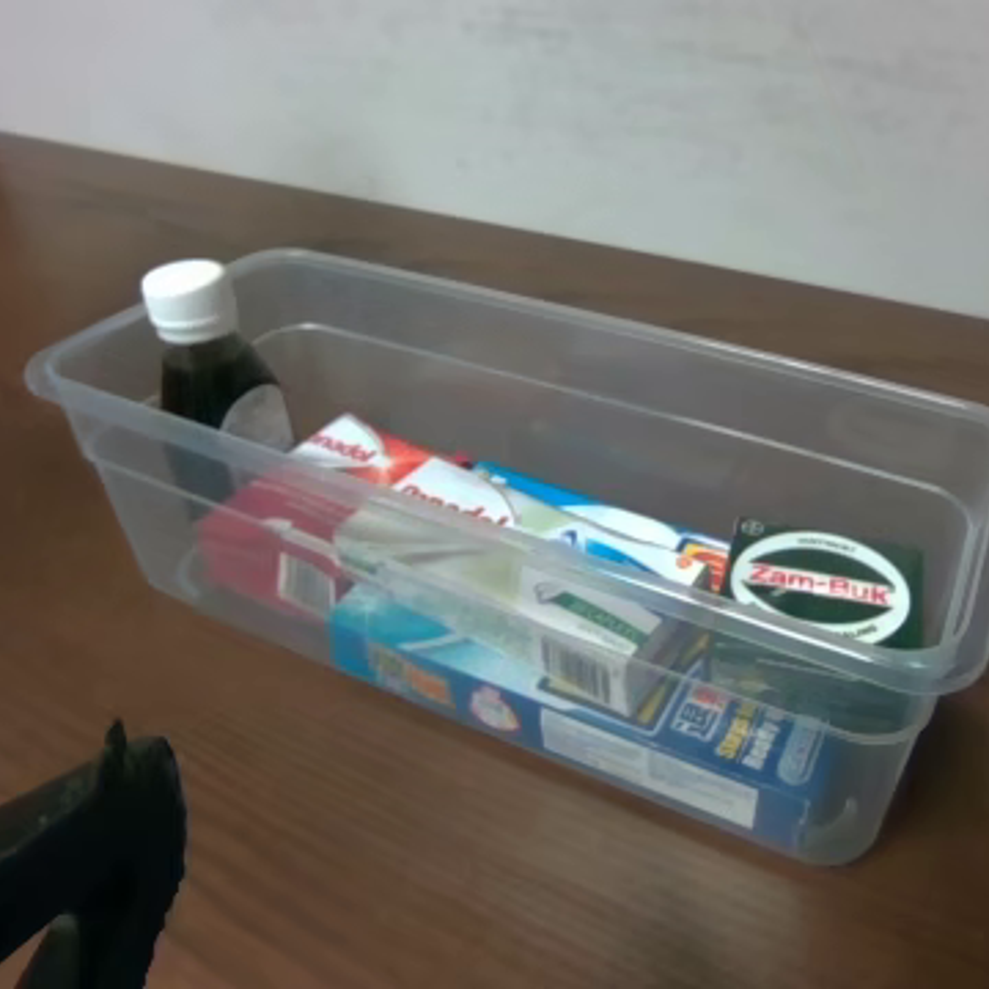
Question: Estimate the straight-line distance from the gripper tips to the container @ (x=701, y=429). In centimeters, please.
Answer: 26.0 cm

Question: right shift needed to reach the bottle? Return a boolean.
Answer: False

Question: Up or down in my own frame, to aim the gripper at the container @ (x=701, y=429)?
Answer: Down

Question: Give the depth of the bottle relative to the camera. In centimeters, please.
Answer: 33.6 cm

